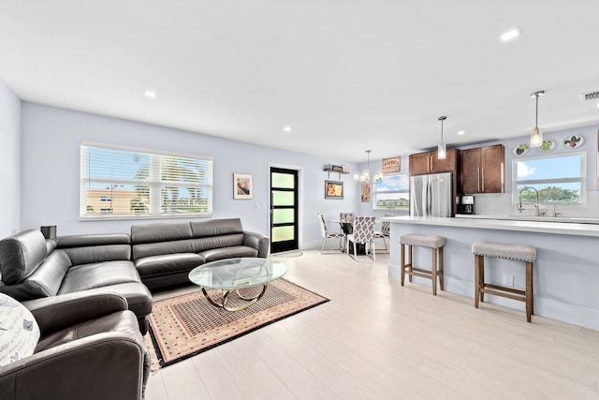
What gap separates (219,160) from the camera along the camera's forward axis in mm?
4656

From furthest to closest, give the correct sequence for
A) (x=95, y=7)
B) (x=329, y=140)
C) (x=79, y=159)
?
1. (x=329, y=140)
2. (x=79, y=159)
3. (x=95, y=7)

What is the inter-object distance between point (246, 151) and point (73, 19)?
342 cm

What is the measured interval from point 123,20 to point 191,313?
262cm

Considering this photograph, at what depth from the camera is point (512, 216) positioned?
438 cm

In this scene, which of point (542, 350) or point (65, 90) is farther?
point (65, 90)

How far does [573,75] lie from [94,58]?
4.49 m

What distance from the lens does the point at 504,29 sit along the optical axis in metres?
1.76

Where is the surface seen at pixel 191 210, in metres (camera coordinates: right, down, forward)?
(-1.93, 0.18, 4.32)

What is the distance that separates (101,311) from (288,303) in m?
1.75

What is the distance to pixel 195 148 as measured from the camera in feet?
14.3

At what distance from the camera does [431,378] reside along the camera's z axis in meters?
1.63

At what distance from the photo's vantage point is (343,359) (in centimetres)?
183

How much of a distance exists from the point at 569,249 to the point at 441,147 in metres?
1.75

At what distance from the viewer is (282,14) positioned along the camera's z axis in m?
1.64

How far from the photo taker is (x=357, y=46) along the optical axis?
6.48 feet

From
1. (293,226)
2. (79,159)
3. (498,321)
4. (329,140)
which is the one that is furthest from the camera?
(293,226)

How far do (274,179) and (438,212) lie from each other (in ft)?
12.0

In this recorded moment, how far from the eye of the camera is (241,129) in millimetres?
4195

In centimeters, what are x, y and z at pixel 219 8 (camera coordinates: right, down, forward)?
(-53, -126, 159)

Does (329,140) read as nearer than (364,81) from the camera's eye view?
No

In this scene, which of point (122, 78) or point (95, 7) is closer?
point (95, 7)

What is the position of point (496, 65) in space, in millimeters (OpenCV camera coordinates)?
(1811, -1239, 2219)
